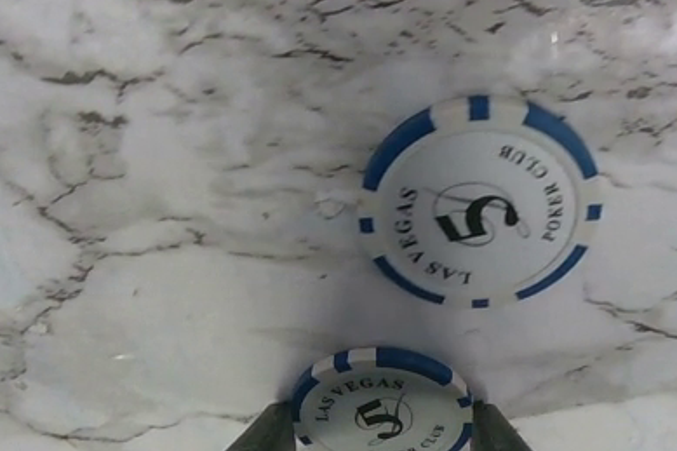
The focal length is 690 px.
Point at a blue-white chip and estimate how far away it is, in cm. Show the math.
Position in the image: (477, 202)
Edges: (364, 188), (599, 214)
Span in the image = sqrt((599 - 364)**2 + (214 - 188)**2) = 236 px
True span ~ 4.0 cm
Distance = focal length * true span / span in the image = 690 * 4.0 / 236 = 11.7 cm
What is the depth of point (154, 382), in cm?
14.5
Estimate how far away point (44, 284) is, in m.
0.126
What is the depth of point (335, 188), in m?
0.112
